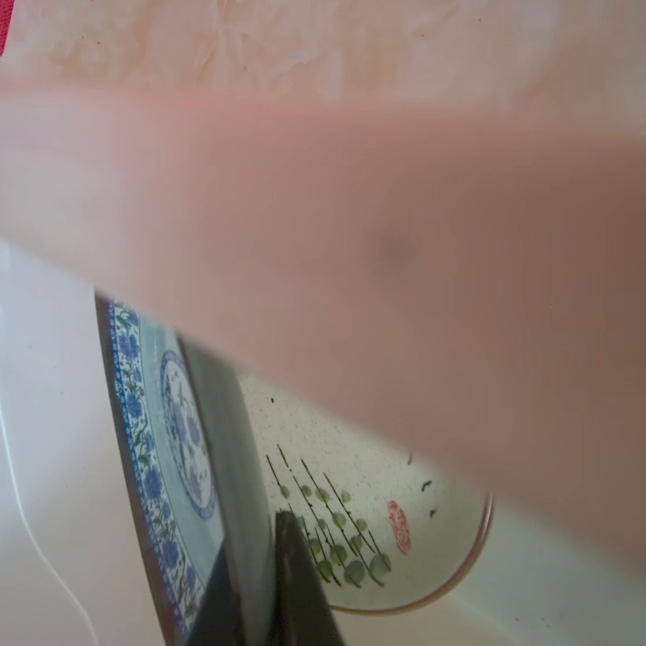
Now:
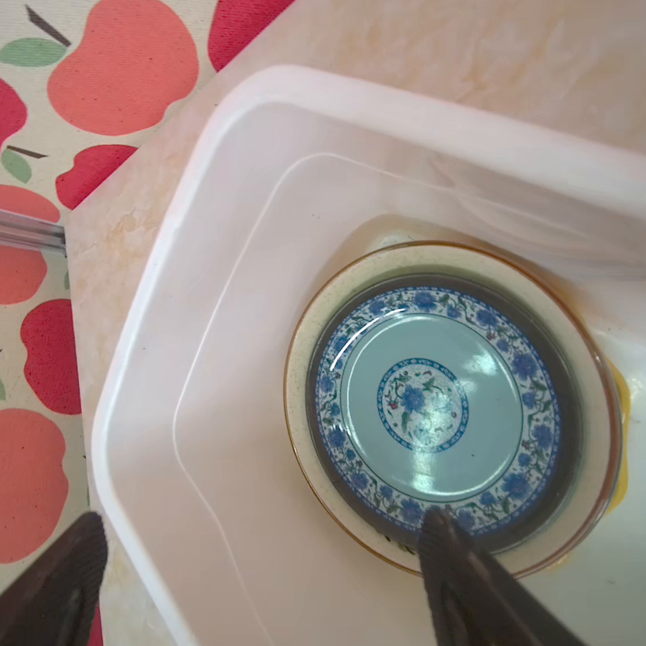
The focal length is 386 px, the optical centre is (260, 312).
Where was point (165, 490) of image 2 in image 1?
[15, 607]
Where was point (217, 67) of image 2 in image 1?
[1, 51]
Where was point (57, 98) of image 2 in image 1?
out of view
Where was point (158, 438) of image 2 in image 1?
[1, 545]
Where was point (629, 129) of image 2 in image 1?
out of view
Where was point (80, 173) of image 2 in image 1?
out of view
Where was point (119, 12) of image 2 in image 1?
out of view
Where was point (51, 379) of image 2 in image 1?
hidden
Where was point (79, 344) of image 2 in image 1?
hidden
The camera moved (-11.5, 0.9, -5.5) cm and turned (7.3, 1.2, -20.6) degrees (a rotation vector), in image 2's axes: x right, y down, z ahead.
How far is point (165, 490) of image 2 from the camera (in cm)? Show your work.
Same point in image 1: (15, 607)
Lens distortion: small, but non-square pixels can throw off triangulation
Depth ≈ 22.8 cm
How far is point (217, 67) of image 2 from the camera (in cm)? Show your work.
Same point in image 1: (1, 51)
Lens distortion: small, but non-square pixels can throw off triangulation
Depth ≈ 44.7 cm
